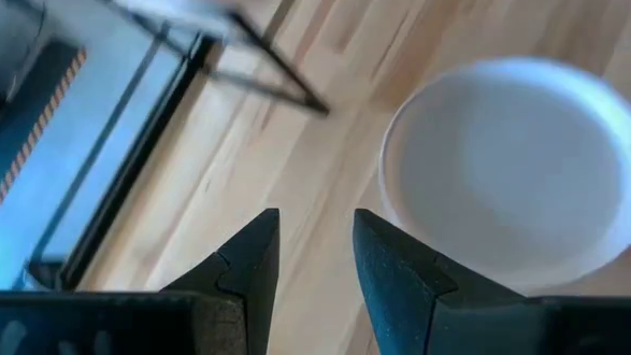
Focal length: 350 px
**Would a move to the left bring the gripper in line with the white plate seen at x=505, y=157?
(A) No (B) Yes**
(A)

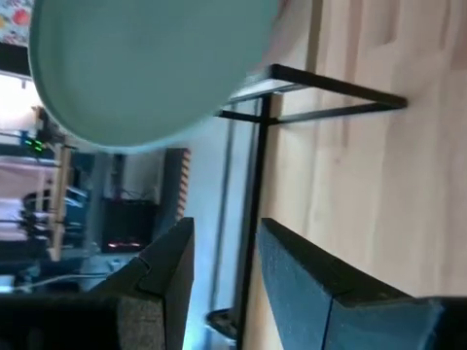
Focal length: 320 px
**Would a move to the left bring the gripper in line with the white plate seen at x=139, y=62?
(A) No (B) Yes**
(B)

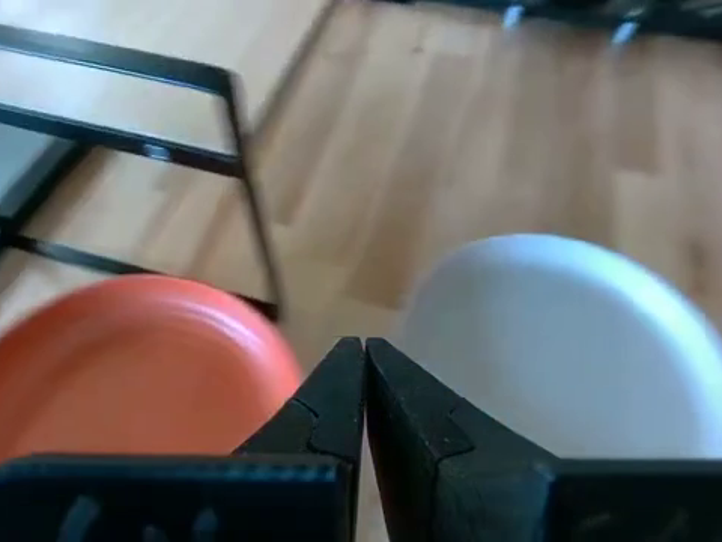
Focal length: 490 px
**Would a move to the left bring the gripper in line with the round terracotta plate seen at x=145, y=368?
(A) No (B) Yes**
(B)

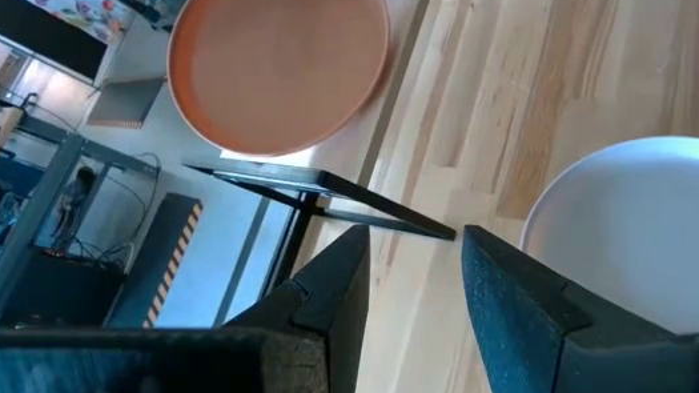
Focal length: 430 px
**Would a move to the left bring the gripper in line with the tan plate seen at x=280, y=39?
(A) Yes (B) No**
(A)

